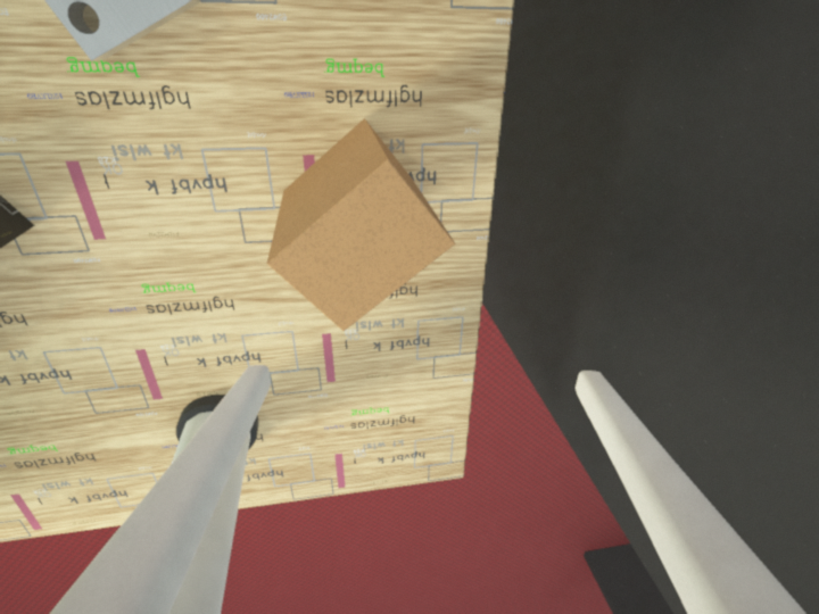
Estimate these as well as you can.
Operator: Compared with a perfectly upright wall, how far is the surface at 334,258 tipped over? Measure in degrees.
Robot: 90
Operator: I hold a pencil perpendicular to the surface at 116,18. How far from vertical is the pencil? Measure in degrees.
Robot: 0
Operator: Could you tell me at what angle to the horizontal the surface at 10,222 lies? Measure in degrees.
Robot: 90
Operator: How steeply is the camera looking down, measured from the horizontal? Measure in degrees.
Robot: 58
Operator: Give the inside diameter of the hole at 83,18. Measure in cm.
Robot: 1.9
